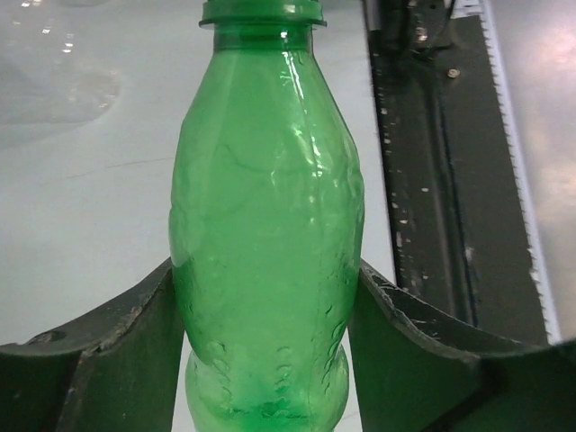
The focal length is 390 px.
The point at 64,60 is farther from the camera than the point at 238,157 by 0.343 m.
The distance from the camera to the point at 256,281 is 0.096 m.
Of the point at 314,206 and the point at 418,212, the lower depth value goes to the point at 314,206.
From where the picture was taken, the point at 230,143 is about 0.088 m away.
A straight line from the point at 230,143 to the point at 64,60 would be 0.450 m long.
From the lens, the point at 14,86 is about 0.427 m away.
